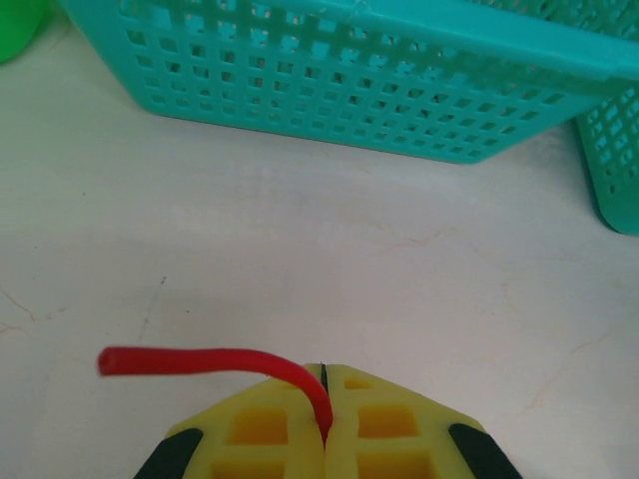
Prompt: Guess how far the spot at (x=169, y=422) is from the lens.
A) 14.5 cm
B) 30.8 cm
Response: A

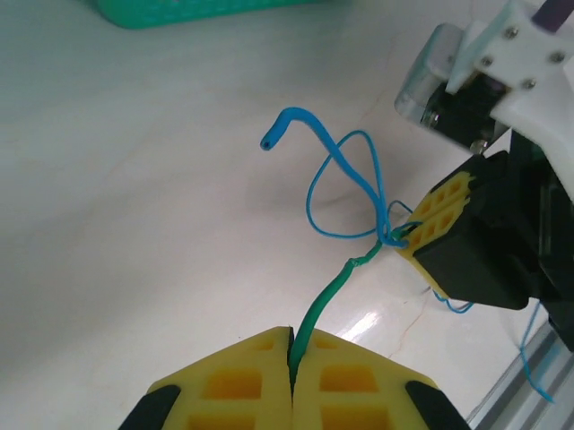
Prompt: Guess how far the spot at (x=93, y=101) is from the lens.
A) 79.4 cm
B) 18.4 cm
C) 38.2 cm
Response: B

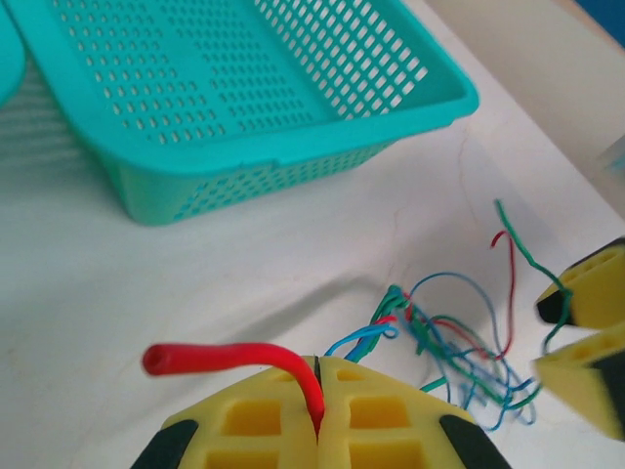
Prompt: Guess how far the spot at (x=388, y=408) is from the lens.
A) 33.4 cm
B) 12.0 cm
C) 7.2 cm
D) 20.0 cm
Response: C

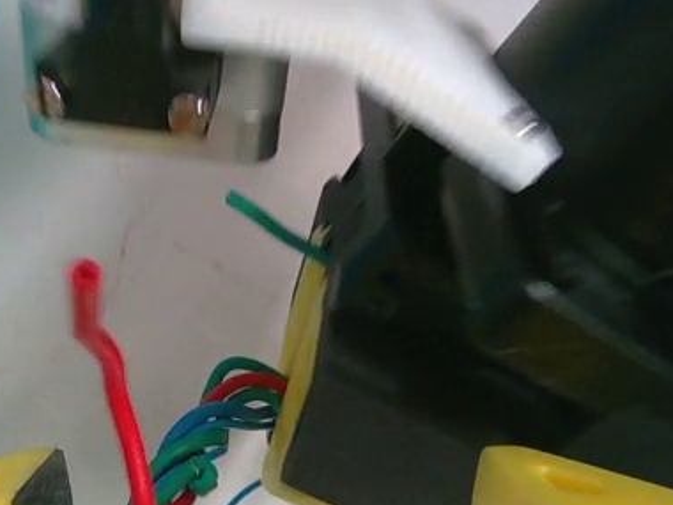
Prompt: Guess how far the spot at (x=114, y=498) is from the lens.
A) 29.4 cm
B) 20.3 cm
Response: B

